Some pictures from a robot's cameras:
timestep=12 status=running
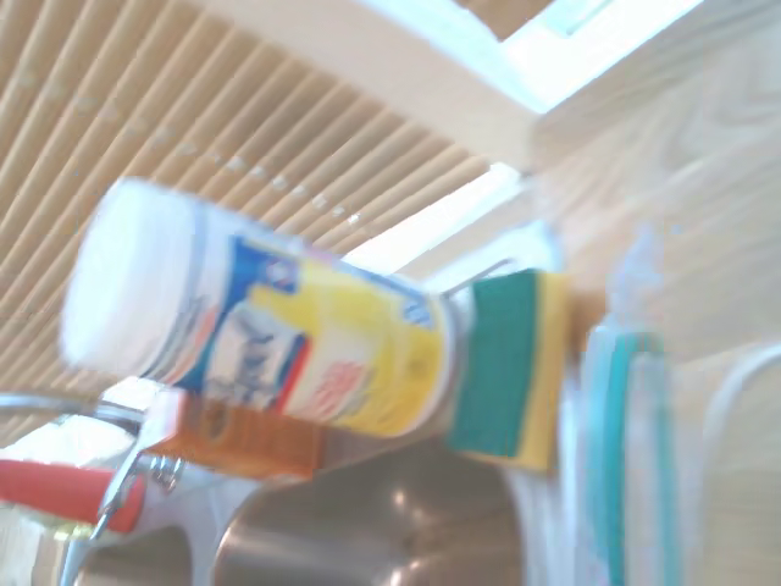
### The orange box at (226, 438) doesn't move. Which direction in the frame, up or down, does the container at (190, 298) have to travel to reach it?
down

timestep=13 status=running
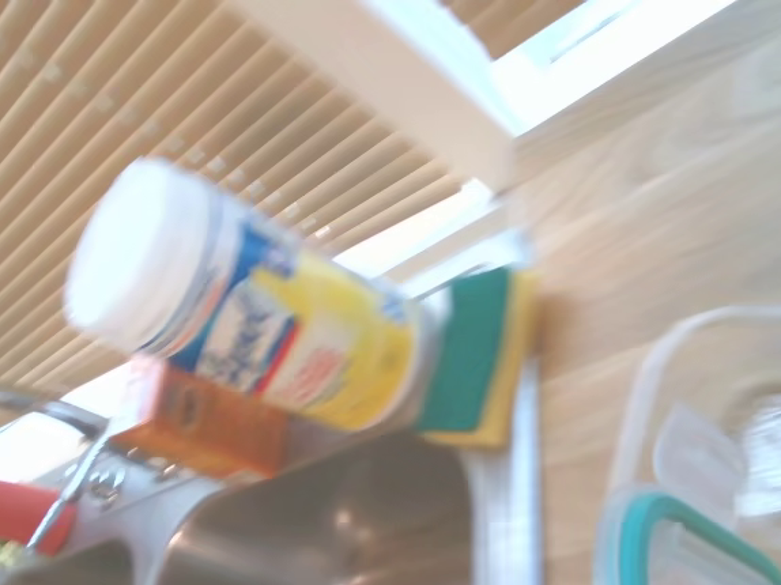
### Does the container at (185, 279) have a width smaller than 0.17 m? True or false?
true

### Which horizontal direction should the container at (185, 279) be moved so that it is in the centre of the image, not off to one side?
right

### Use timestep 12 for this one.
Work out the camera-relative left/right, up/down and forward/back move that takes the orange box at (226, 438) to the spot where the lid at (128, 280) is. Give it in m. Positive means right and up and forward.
(-0.010, 0.107, -0.154)

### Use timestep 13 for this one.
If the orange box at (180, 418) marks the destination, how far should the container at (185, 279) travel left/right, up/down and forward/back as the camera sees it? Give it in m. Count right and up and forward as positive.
(-0.038, -0.090, 0.136)

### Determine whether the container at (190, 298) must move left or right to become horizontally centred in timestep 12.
right

